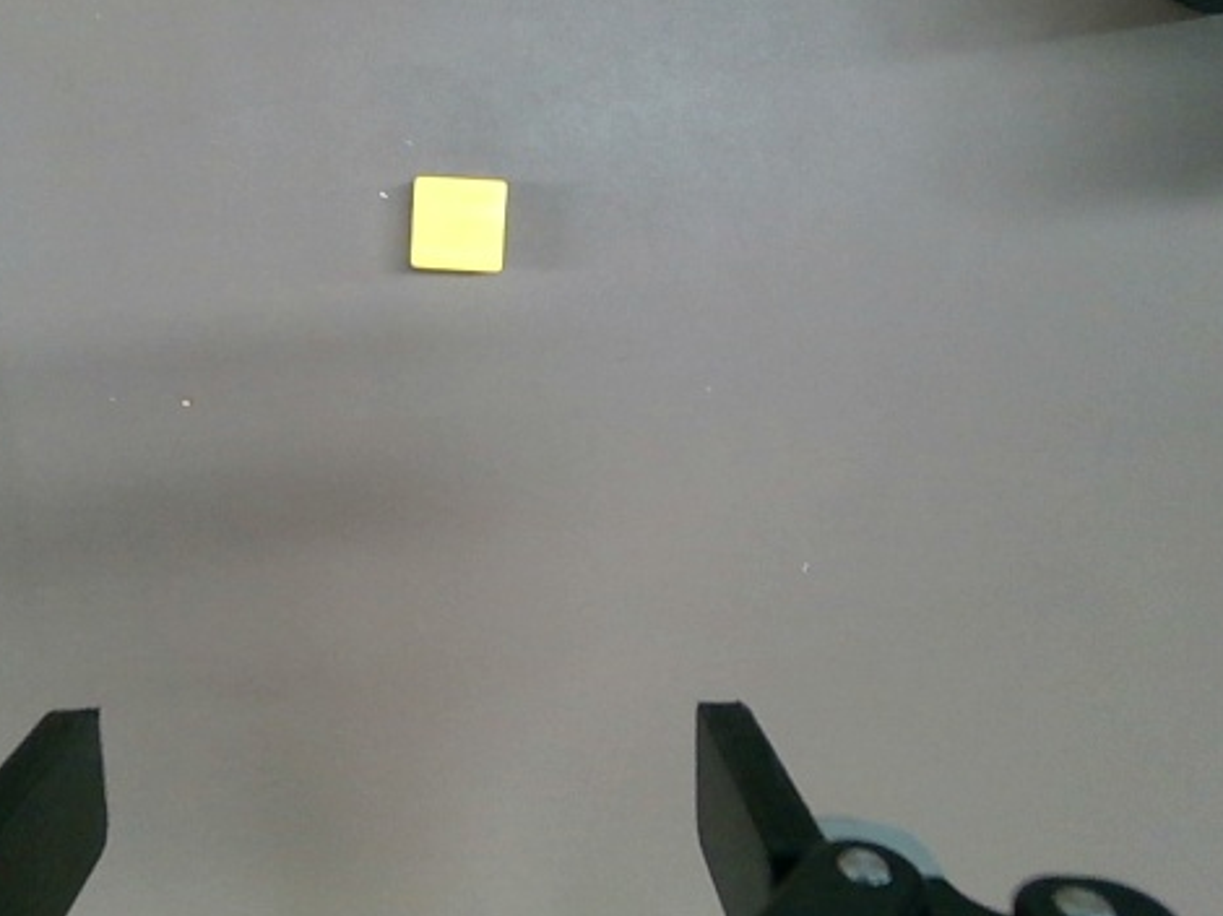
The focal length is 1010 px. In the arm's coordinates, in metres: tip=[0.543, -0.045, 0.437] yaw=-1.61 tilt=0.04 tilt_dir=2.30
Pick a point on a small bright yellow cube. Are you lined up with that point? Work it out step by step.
Small bright yellow cube: at (456, 235)
Going straight down, the gripper lands at: (463, 351)
Offset right in the picture ~ -0.002 m
Offset up in the picture ~ 0.070 m
Picture right, in the arm's axes = (cos(yaw), sin(yaw)) = (cos(-1.61), sin(-1.61)) = (-0.039, -0.999)
Picture up, in the arm's axes = (-sin(yaw), cos(yaw)) = (0.999, -0.039)
Move = offset right * picture right + offset up * picture up = -0.002 * (-0.039, -0.999) + 0.070 * (0.999, -0.039) = (0.070, -0.001) m
Goal = tip + move = (0.543, -0.045) + (0.070, -0.001) = (0.613, -0.046) m
Distance to move = sqrt(0.070**2 + (-0.001)**2) = 0.070 m
Lined up (within 0.02 m)? 0.070 >= 0.02, so no
